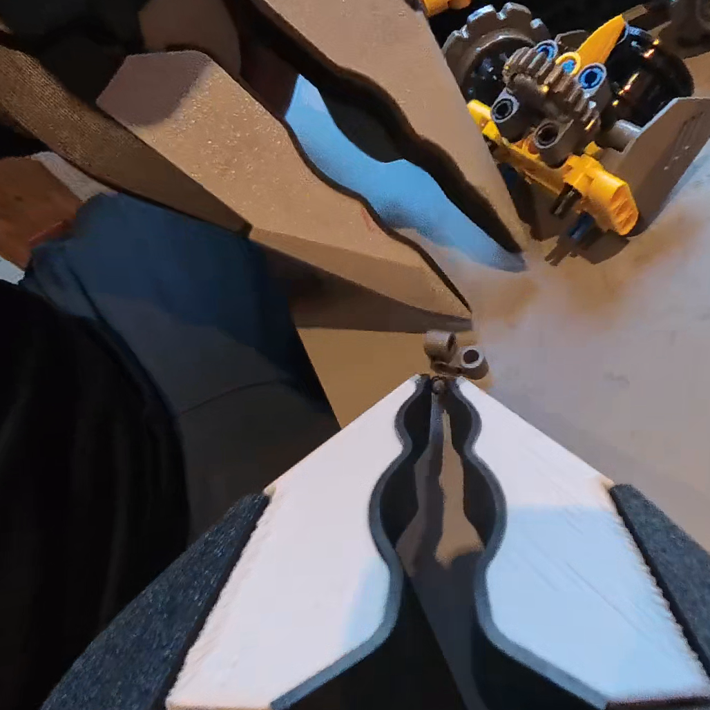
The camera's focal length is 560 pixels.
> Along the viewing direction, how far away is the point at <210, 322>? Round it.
The point at <210, 322> sits about 35 centimeters away.
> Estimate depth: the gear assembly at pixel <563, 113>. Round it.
Around 14 centimeters.
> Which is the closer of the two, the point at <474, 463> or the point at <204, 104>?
That would be the point at <474, 463>.
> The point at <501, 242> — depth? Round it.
The point at <501, 242> sits about 17 centimeters away.
